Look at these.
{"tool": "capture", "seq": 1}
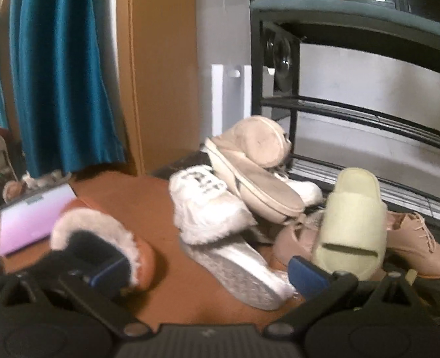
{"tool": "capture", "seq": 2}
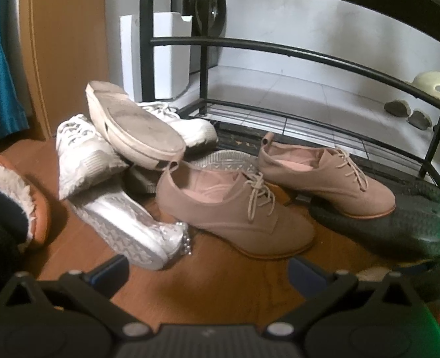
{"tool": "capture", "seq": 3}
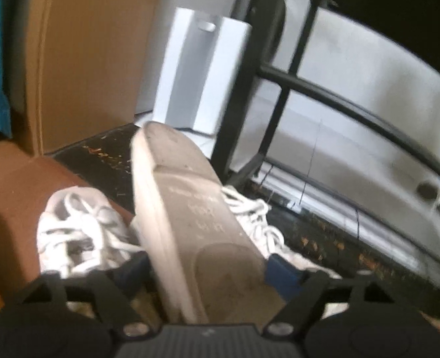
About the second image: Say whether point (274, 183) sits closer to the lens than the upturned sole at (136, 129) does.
No

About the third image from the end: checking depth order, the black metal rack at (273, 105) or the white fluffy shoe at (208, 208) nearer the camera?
The white fluffy shoe

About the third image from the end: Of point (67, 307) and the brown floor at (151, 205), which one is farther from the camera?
The brown floor at (151, 205)

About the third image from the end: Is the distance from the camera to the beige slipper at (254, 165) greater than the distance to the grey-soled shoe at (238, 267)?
Yes

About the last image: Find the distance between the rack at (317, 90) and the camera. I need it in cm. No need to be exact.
21cm

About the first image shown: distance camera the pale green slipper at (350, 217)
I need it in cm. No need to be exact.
29cm

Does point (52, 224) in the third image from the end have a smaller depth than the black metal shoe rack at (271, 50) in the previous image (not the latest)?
No

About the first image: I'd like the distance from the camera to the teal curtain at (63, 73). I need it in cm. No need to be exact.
57cm

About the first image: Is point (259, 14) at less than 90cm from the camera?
Yes

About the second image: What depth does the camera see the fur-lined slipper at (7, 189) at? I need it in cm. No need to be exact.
26cm

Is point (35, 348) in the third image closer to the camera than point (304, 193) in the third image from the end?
Yes

